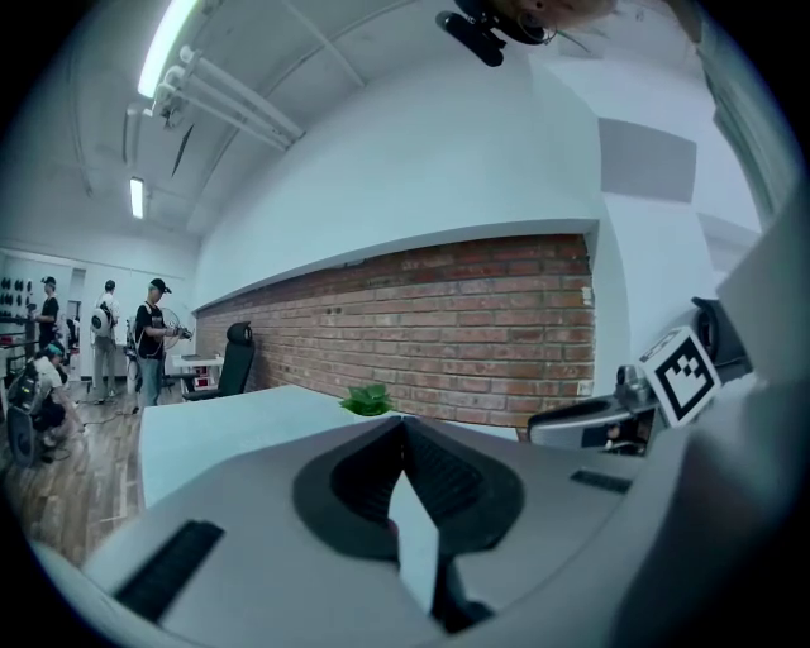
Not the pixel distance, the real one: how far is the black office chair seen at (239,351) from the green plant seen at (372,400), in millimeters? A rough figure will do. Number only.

1277

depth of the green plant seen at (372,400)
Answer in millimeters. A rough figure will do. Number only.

545

